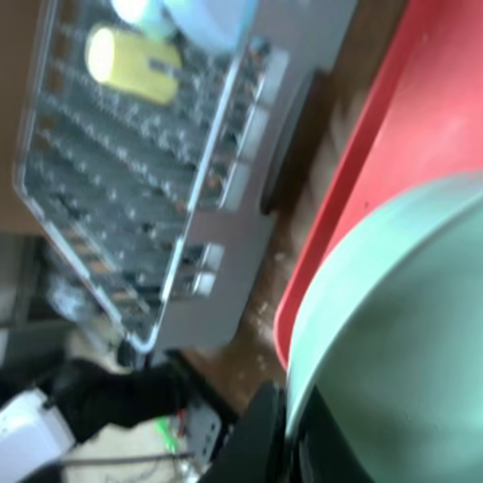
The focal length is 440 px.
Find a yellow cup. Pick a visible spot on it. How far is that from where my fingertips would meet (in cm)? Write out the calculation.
Where the fingertips would meet: pixel (286, 400), depth ≈ 9.5 cm
Yellow cup: pixel (132, 62), depth ≈ 48.6 cm
Ahead = object depth - fingertip depth = 48.6 - 9.5 = 39.1 cm
Right of the fingertips ≈ -17.3 cm
Down from the fingertips ≈ -23.4 cm
Straight-line distance = sqrt(ahead^2 + right^2 + down^2) = sqrt(39.1^2 + (-17.3)^2 + (-23.4)^2) = 48.7 cm
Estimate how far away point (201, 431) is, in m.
0.483
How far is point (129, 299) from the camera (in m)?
0.512
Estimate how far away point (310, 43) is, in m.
0.382
